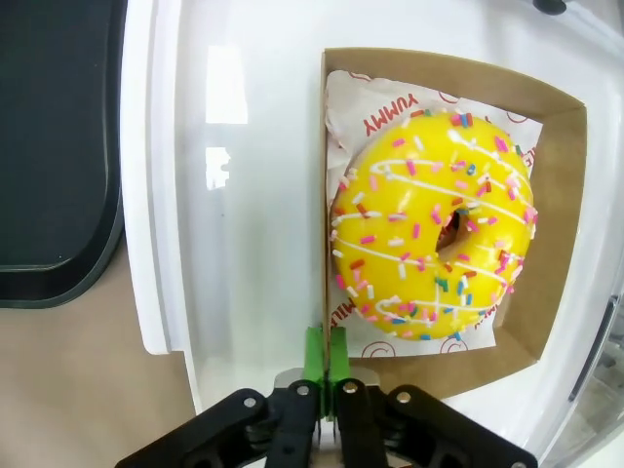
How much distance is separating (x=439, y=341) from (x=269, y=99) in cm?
14.0

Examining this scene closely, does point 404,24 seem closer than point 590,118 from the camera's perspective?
Yes

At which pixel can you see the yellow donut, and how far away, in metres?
(435,226), 0.114 metres

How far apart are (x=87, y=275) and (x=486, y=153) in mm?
162

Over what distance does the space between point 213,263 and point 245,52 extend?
0.266 feet

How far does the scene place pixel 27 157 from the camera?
11.5 cm

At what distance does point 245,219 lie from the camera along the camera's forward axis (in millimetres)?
133

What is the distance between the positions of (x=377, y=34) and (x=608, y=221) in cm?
20.8

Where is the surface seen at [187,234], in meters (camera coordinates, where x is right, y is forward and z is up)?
(-0.047, 0.126, 0.003)

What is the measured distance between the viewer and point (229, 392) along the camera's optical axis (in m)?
0.152

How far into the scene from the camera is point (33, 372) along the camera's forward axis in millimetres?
144

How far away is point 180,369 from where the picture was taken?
15.8 centimetres

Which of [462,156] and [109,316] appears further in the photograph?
[109,316]

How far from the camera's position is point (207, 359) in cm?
14.3

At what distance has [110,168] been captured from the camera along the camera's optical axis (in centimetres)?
12.5

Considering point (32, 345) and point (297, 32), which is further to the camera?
point (32, 345)

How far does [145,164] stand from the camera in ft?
0.350

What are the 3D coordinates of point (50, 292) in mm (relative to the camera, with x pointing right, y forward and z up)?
(-116, 124, -23)
